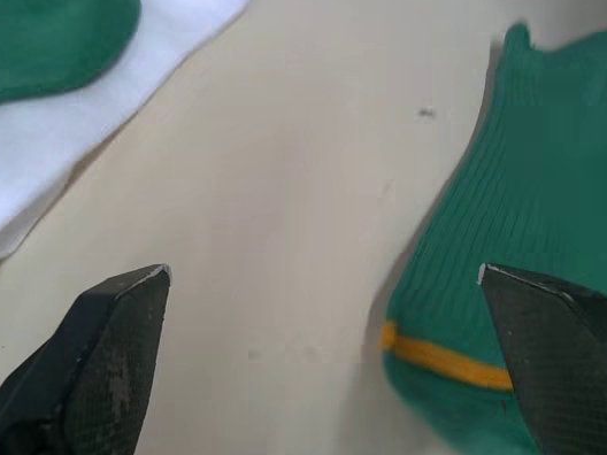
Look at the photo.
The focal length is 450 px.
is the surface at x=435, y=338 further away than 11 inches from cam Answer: No.
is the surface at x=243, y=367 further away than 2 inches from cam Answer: Yes.
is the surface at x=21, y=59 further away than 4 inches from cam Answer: Yes.
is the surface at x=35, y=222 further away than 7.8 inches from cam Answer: No.
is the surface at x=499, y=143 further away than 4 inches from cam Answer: Yes.
